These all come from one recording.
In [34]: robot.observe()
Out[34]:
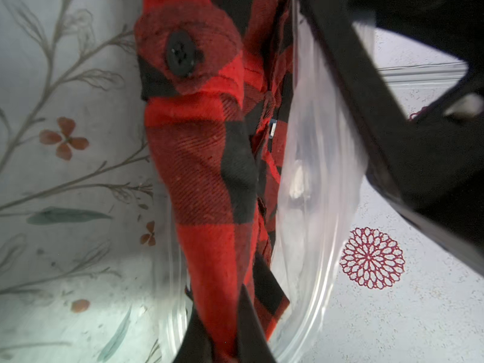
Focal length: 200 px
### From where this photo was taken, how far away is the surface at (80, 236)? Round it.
8 cm

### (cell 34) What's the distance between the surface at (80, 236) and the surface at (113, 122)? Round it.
4 cm

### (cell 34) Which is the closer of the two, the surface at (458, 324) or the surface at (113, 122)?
The surface at (113, 122)

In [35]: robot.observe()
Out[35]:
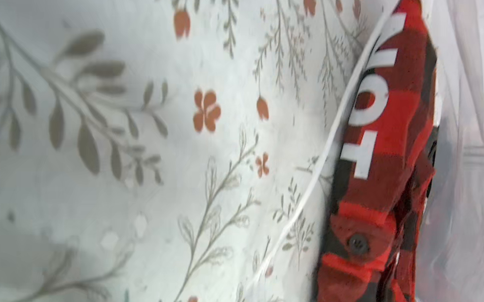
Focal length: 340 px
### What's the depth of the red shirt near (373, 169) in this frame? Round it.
19 cm

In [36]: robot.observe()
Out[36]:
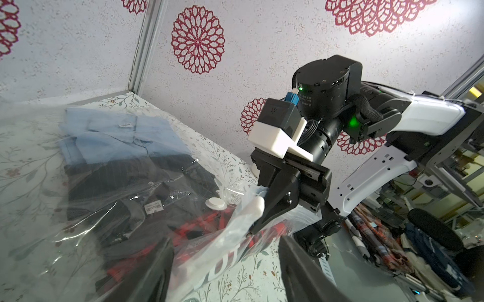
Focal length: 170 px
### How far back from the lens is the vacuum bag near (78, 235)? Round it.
25 cm

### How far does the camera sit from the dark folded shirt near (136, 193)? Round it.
35 cm

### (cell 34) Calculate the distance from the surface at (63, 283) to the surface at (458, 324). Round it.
83 cm

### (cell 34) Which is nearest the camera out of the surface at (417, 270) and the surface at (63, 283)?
The surface at (63, 283)

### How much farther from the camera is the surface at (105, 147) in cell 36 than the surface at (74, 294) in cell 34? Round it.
32 cm

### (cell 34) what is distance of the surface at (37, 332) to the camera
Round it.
7 cm

